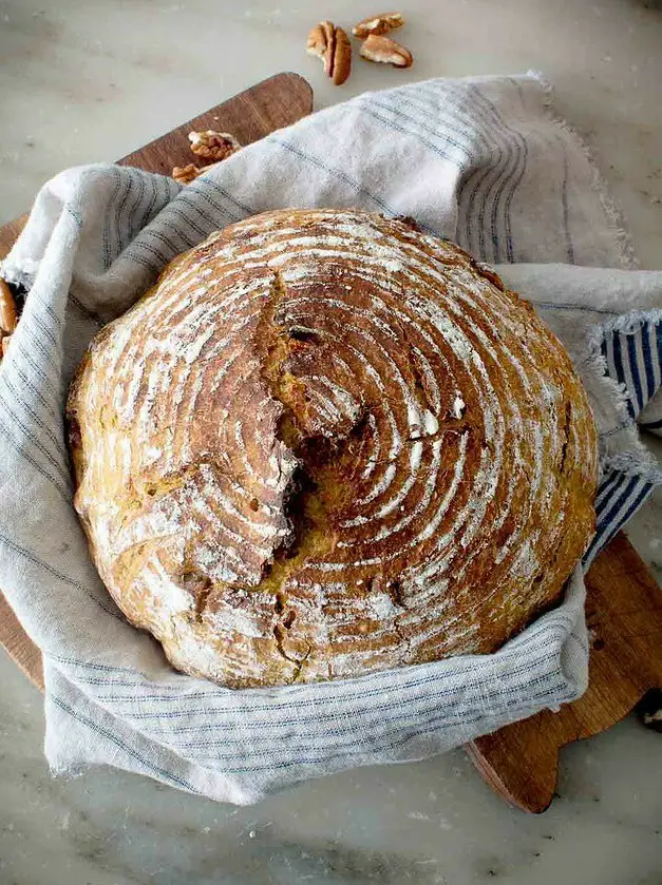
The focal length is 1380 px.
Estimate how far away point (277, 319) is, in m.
0.544
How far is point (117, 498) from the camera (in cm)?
55.5
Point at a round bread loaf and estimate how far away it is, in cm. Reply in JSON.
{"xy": [329, 455], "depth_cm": 53.3}
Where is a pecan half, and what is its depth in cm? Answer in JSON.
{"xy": [332, 50], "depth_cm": 72.4}
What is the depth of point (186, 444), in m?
0.539
